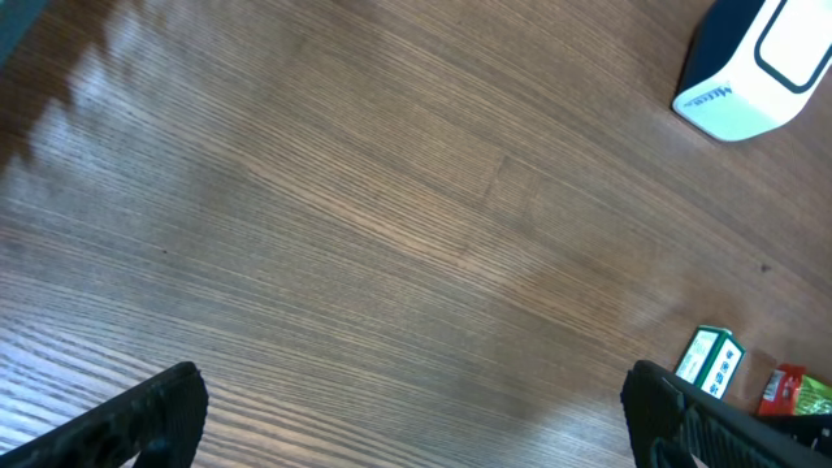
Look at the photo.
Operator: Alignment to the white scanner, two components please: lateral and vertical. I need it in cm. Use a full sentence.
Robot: To face the white scanner head-on, the hand should translate 26.8 cm to the right and 6.0 cm up.
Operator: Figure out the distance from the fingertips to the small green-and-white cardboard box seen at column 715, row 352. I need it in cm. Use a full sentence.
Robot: Right now, the small green-and-white cardboard box is 37.3 cm from the gripper tips.
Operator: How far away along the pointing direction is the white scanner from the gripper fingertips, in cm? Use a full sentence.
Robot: Counting only the direction the gripper points, the white scanner is ahead of the jaw tips by 28.7 cm.
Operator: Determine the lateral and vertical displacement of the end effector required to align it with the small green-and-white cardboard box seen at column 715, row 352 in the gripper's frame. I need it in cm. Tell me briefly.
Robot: Shift 25.6 cm to the right and 17.6 cm down.
